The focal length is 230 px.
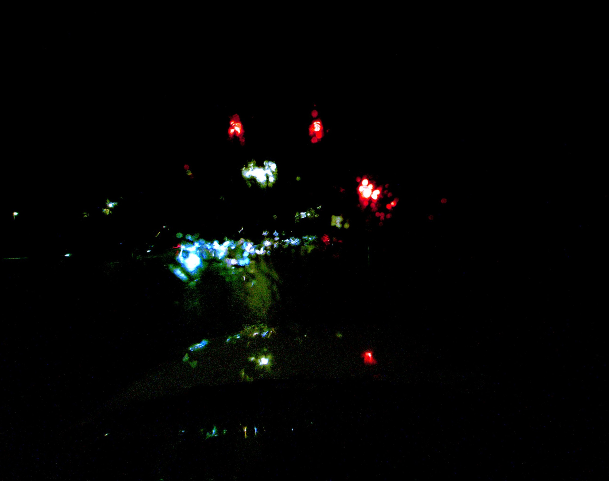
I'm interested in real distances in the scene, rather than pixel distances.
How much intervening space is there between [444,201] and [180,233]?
3396 centimetres

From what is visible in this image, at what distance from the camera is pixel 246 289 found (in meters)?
7.16

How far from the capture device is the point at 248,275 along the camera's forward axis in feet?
32.5

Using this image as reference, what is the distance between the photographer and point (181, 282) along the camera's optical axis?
8.28m

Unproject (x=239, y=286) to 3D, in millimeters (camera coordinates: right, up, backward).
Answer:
(-2305, -1556, -7581)

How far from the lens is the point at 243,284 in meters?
7.79

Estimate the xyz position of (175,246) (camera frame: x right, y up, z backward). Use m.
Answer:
(-20.83, -1.14, -35.66)

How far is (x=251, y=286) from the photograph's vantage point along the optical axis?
7.57m

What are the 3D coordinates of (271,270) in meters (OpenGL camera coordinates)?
(-1.88, -1.55, -11.38)

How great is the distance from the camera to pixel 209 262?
745 inches

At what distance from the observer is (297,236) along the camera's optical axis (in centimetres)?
7083

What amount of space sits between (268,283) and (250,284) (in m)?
0.69

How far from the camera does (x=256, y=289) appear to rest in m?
7.20

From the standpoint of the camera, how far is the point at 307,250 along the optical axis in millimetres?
70721
